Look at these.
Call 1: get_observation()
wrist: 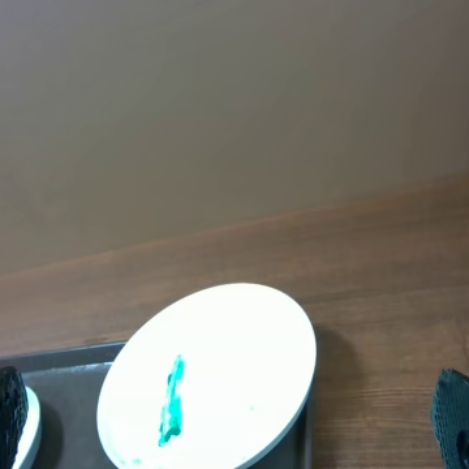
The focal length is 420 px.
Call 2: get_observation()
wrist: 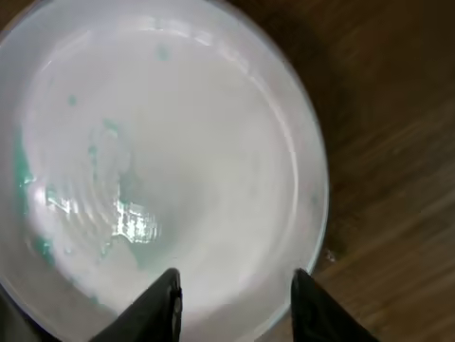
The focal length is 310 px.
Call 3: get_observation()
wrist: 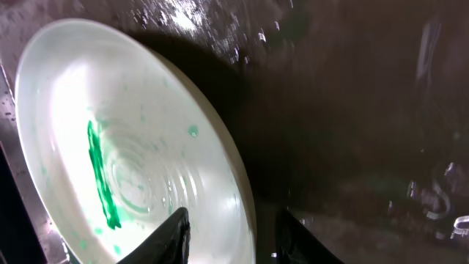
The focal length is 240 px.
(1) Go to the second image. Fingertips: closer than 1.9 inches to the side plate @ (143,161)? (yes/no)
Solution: No.
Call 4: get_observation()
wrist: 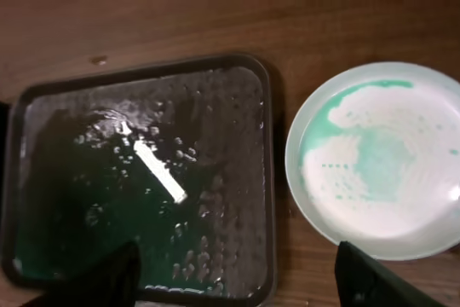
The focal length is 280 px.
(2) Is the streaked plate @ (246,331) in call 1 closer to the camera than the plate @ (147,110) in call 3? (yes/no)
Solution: No.
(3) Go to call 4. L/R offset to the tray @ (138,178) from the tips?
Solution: 5.2 inches to the left.
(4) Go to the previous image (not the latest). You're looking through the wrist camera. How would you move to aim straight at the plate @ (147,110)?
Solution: 1.6 inches to the left, then 1.3 inches up.
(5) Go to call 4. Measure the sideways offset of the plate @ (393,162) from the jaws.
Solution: 6.1 inches to the right.
